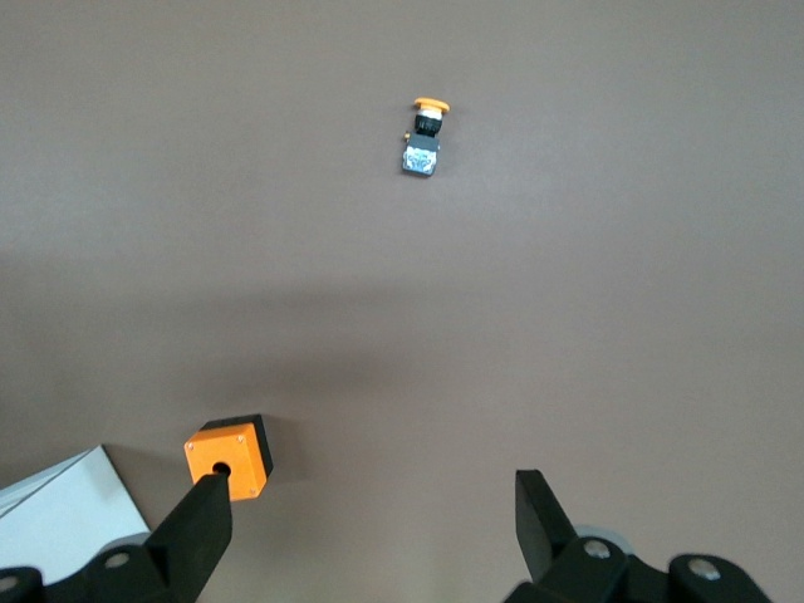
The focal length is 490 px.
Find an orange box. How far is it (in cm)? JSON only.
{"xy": [230, 457], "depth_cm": 55.0}
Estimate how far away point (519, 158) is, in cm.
55.0
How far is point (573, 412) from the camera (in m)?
0.602
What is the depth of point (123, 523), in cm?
59.7
